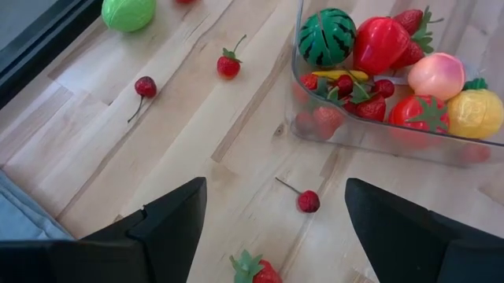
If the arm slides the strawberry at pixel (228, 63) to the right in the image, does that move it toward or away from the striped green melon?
toward
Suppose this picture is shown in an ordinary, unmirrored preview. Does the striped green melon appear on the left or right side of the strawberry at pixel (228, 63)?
right
